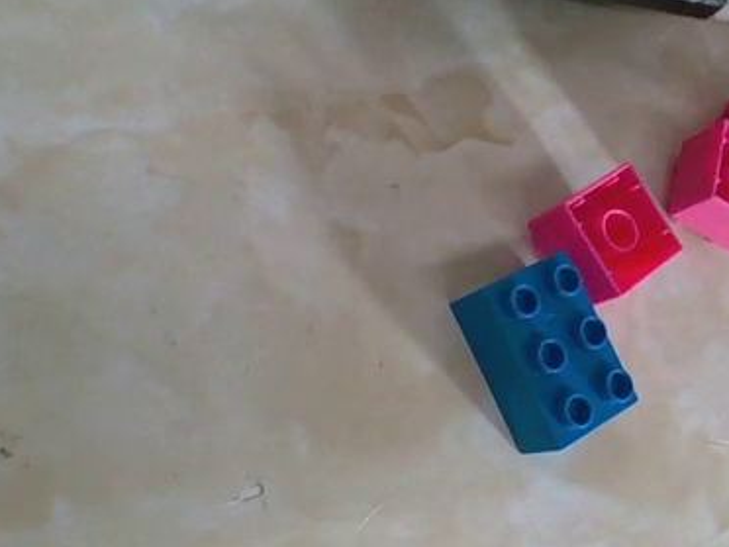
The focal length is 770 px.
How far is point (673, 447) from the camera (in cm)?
24.0
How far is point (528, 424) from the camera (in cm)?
21.1
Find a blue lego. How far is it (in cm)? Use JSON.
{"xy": [557, 379], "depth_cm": 20.7}
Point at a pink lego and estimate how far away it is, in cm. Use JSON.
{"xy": [614, 232], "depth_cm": 22.7}
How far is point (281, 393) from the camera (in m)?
0.198
